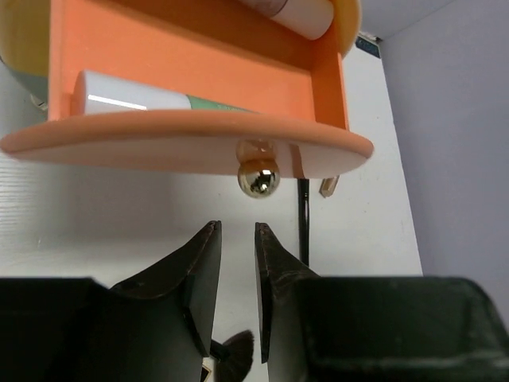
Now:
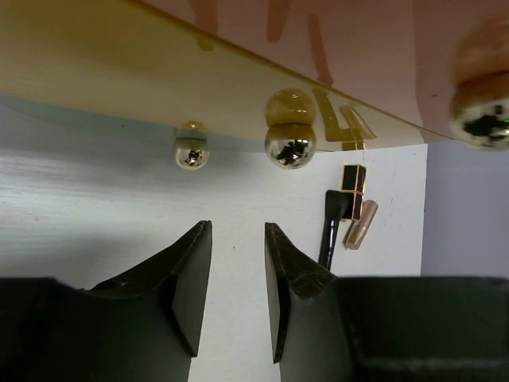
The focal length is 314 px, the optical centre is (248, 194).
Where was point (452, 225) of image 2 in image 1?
[432, 173]
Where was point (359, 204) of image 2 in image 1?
hidden
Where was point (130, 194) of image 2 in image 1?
hidden
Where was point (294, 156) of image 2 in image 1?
moved
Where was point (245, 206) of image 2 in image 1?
hidden
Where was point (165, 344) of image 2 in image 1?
on the gripper
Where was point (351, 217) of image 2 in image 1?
hidden
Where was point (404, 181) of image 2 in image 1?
[373, 141]
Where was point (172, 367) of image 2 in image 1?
on the gripper
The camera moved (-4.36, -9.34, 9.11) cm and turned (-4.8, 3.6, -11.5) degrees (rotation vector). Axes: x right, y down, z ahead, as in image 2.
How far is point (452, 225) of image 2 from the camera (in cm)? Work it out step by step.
Same point in image 1: (432, 173)
Lens distortion: small
Without the rotation = (432, 173) rotated by (4.8, -3.6, 11.5) degrees = (410, 182)
Parallax in y = 182 - 225 = -43 px
Pixels from centre = 182 - 194 = -12 px
Depth = (focal length × move down - pixels from centre × move ahead) / parallax = (314 × (-9.34) - (-12) × 9.11) / (-43) = (-2932.76 - (-109.32)) / (-43) = -2823.44 / (-43) = 65.7 cm
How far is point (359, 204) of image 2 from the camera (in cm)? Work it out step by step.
Same point in image 1: hidden, so can't triangulate
Depth by eye ≈ 41.7 cm
